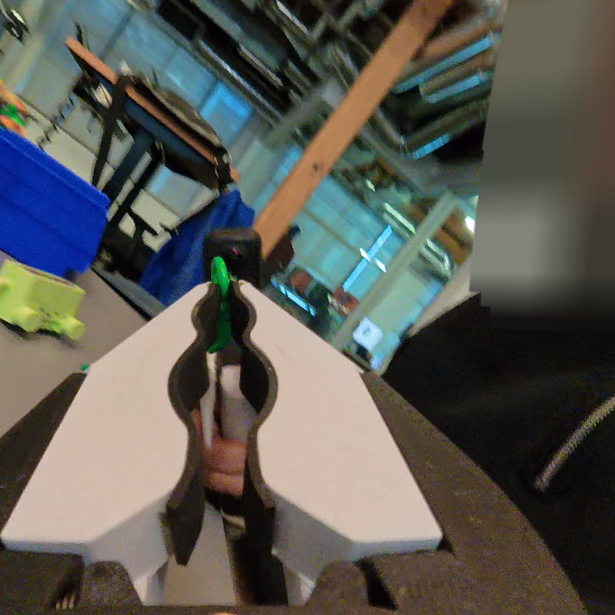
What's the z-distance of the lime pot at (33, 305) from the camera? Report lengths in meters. 0.320
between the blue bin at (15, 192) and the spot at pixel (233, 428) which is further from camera blue bin at (15, 192)
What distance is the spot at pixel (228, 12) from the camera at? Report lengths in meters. 4.980
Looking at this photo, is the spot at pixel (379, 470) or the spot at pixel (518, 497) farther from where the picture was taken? spot at pixel (518, 497)
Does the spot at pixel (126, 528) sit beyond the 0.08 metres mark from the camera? nope
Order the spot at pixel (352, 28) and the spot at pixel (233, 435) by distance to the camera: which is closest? spot at pixel (233, 435)
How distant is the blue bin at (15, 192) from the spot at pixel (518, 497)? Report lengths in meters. 0.501
